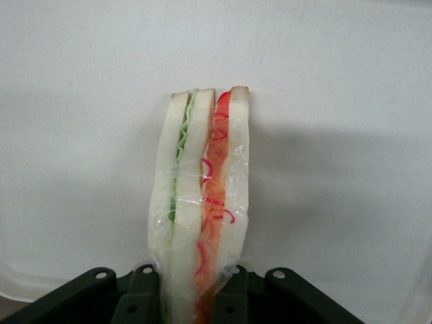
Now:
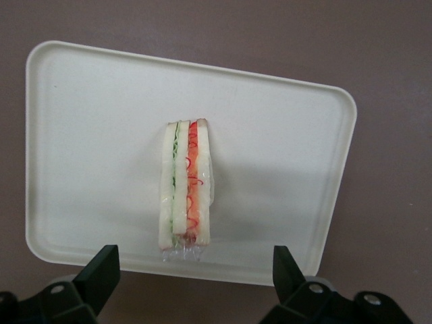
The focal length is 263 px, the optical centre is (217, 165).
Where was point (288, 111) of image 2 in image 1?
[401, 52]
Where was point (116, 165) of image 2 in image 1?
[96, 158]
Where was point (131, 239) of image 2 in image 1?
[128, 267]
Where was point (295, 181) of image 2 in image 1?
[399, 181]
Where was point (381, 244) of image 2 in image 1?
out of view
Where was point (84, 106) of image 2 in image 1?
[32, 58]
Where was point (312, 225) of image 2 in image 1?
[422, 253]
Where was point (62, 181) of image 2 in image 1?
[17, 183]
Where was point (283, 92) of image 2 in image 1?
[394, 13]
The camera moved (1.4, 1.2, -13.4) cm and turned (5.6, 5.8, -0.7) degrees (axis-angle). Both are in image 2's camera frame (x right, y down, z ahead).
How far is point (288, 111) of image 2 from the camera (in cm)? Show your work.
Same point in image 1: (401, 52)
Lens distortion: small
Corrected for the turn = (401, 52) rotated by (-5.6, -5.8, 0.7) degrees = (360, 89)
Parallax in x = 360 - 288 = 72 px
Pixels from centre = 360 - 217 = 143 px
Depth = (focal length · move right - pixels from centre · move ahead) / parallax = (263 · 1.4 - 143 · (-13.4)) / 72 = (368.2 - (-1916.2)) / 72 = 2284.4 / 72 = 31.7 cm
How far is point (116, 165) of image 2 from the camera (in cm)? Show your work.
Same point in image 1: (96, 158)
Lens distortion: small
Corrected for the turn = (96, 158) rotated by (-5.6, -5.8, 0.7) degrees = (62, 182)
Parallax in x = 62 - 116 = -54 px
Pixels from centre = 62 - 217 = -155 px
Depth = (focal length · move right - pixels from centre · move ahead) / parallax = (263 · 1.4 - (-155) · (-13.4)) / (-54) = (368.2 - 2077) / (-54) = -1708.8 / (-54) = 31.6 cm
